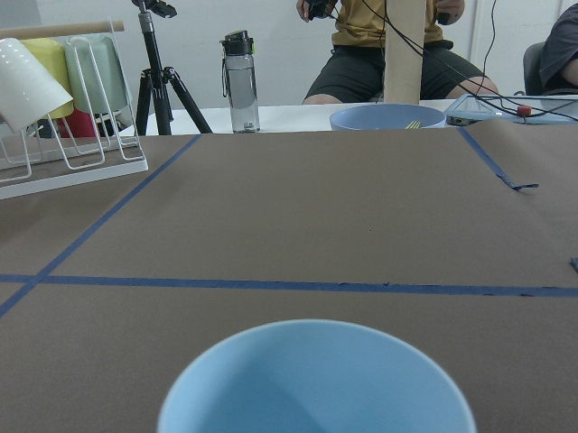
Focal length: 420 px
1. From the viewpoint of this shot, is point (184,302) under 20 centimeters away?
No
